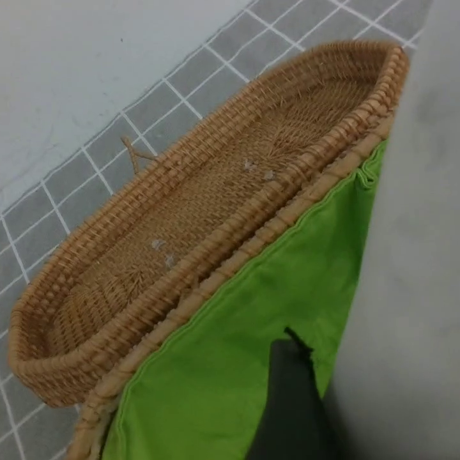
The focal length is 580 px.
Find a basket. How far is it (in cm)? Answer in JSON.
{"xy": [174, 224], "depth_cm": 38.7}
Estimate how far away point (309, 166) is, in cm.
27.3
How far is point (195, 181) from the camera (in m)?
0.41
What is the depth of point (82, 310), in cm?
36.7
